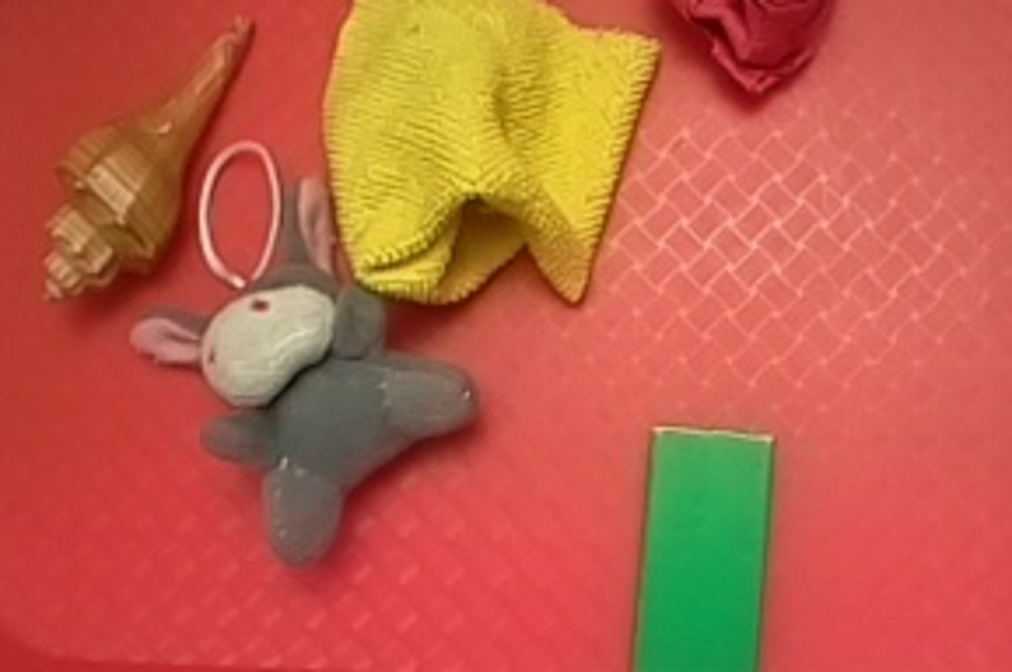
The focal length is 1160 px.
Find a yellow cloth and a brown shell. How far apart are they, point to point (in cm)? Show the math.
Yellow cloth: at (474, 127), depth ~ 25.6 cm
Brown shell: at (134, 180), depth ~ 28.0 cm
Offset across the image ~ 8.8 cm
Depth offset = 28.0 - 25.6 = 2.4 cm
Total distance = sqrt(offset across the image**2 + depth offset**2) = sqrt(8.8**2 + 2.4**2) = 9.1 cm
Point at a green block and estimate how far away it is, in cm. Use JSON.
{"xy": [702, 558], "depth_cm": 27.7}
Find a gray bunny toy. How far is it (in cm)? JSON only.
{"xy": [316, 390], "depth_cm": 26.6}
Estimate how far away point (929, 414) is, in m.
0.29
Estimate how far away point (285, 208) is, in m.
0.29
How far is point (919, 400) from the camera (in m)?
0.29
